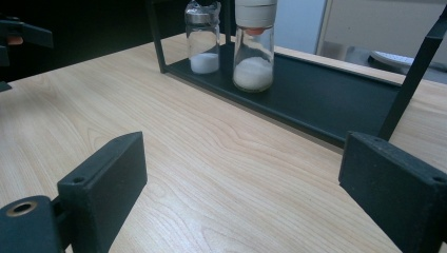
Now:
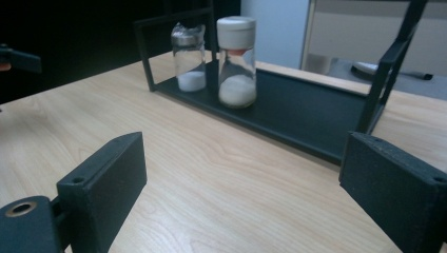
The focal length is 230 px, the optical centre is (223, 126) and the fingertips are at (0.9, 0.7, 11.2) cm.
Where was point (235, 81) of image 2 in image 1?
[251, 64]
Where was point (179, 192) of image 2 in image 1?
[190, 176]
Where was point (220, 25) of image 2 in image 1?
[238, 1]
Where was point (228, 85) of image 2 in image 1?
[243, 68]
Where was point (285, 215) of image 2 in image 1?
[303, 206]
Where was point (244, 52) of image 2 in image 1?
[262, 31]
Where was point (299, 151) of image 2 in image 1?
[319, 139]
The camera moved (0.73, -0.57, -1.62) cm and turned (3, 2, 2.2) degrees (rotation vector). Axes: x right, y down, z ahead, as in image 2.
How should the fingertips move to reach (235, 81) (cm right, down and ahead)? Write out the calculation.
Match in image 1: (251, 64)
Lens distortion: small
With the camera's turn undone = (251, 64) rotated by (-3, -2, -2.2) degrees = (240, 76)
Parallax in x = 240 − 235 = 5 px, too small to triangulate
Depth ≈ 36.0 cm
Right of the camera = (x − centre x) × depth / focal length = (235 − 223) × 36.0 / 230 = 1.9 cm
Down from the camera = (y − centre y) × depth / focal length = (81 − 126) × 36.0 / 230 = -7.0 cm
From the fingertips = (right, down, depth) − fingertips = (1.9, -7.0, 36.0) − (0.9, 0.7, 11.2) = (1.0, -7.7, 24.8) cm
Between the fingers? no
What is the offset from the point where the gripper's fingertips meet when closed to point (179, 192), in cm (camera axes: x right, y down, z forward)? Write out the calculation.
Match in image 1: (190, 176)
Lens distortion: small
With the camera's turn undone = (190, 176) rotated by (-3, -2, -2.2) degrees = (183, 191)
Parallax in x = 183 − 179 = 4 px, too small to triangulate
Depth ≈ 24.0 cm
Right of the camera = (x − centre x) × depth / focal length = (179 − 223) × 24.0 / 230 = -4.6 cm
Down from the camera = (y − centre y) × depth / focal length = (192 − 126) × 24.0 / 230 = 6.9 cm
From the fingertips = (right, down, depth) − fingertips = (-4.6, 6.9, 24.0) − (0.9, 0.7, 11.2) = (-5.5, 6.2, 12.8) cm
Between the fingers? no
